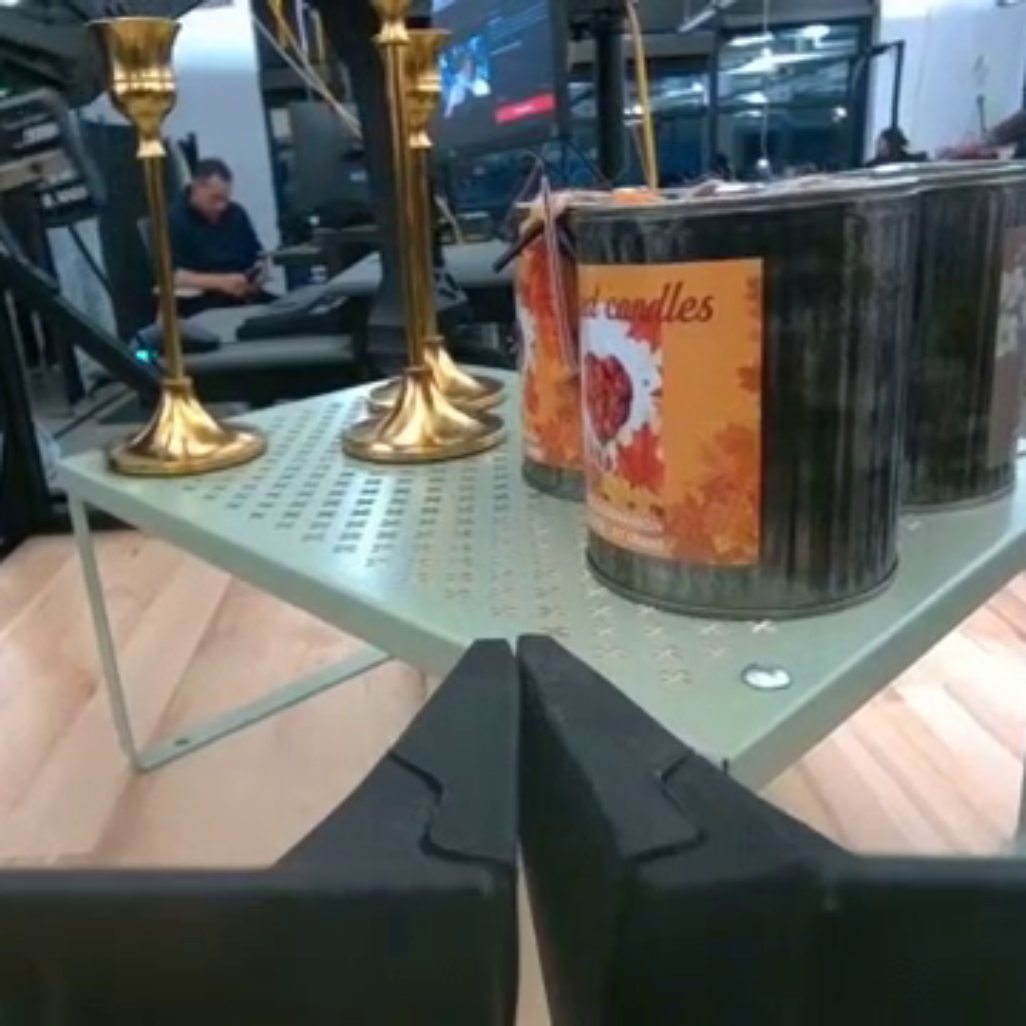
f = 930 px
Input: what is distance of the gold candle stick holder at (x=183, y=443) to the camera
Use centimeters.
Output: 36.3
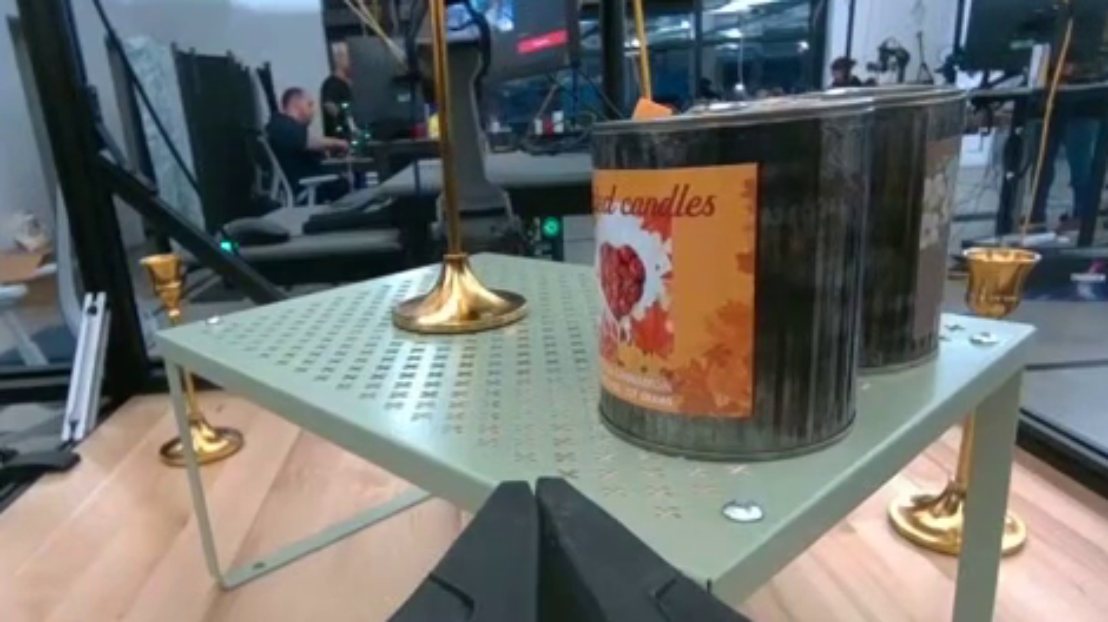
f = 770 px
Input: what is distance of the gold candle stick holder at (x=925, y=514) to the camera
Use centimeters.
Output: 43.8
